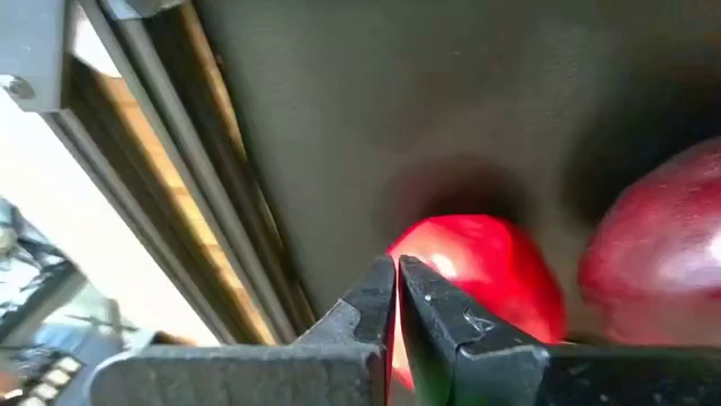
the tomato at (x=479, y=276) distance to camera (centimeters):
11.2
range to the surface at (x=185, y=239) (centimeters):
20.5
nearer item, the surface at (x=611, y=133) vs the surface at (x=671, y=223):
surface at (x=671, y=223)
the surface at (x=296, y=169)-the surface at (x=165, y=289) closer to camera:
surface at (x=296, y=169)
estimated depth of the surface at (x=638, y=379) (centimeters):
3.5
